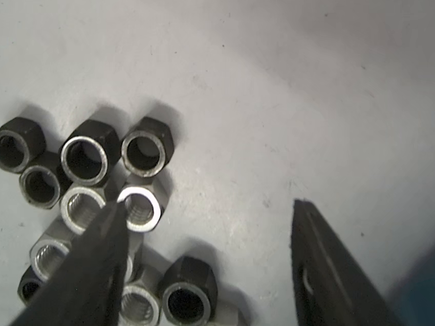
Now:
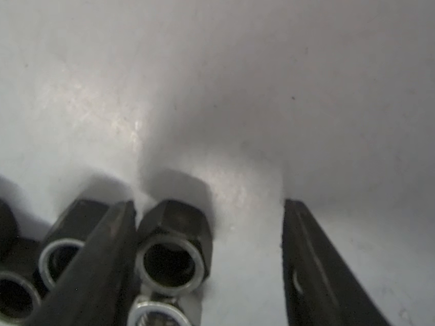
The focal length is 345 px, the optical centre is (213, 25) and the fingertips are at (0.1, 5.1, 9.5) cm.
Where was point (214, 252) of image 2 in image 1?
[175, 155]
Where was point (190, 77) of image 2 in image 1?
[160, 33]
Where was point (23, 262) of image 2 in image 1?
[51, 159]
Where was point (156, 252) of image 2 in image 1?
[135, 143]
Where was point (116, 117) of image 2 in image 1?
[114, 61]
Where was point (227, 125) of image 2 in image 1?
[183, 65]
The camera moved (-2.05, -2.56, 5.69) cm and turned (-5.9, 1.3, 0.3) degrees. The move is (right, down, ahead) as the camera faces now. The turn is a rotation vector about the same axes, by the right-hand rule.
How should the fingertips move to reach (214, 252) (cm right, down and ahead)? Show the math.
Same point in image 1: (175, 155)
Lens distortion: small
Corrected for the turn = (175, 155) rotated by (5.9, -1.3, -0.3) degrees = (169, 116)
Parallax in y = 116 - 252 = -136 px
Pixels from centre = 116 - 25 = 91 px
Depth = (focal length * move down - pixels from centre * move ahead) / parallax = (345 * (-2.56) - 91 * 5.69) / (-136) = (-883.2 - 517.79) / (-136) = -1400.99 / (-136) = 10.3 cm
Right of the camera ~ 0.0 cm
Down from the camera ~ 6.3 cm
Offset = (right, down, depth) - fingertips = (0.0, 6.3, 10.3) - (0.1, 5.1, 9.5) = (-0.1, 1.2, 0.8) cm
Would closing now pinch that exact spot? maybe
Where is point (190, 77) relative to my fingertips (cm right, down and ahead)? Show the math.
Same point in image 1: (160, 33)
Lens distortion: small
Corrected for the turn = (160, 33) rotated by (5.9, -1.3, -0.3) degrees = (152, -2)
Parallax in y = -2 - 77 = -79 px
Pixels from centre = -2 - 25 = -27 px
Depth = (focal length * move down - pixels from centre * move ahead) / parallax = (345 * (-2.56) - (-27) * 5.69) / (-79) = (-883.2 - (-153.63)) / (-79) = -729.57 / (-79) = 9.2 cm
Right of the camera = (x - centre x) * depth / focal length = (190 - 213) * 9.2 / 345 = -0.6 cm
Down from the camera = (y - centre y) * depth / focal length = (77 - 25) * 9.2 / 345 = 1.4 cm
Offset = (right, down, depth) - fingertips = (-0.6, 1.4, 9.2) - (0.1, 5.1, 9.5) = (-0.7, -3.7, -0.3) cm
Would closing now pinch that exact spot? no
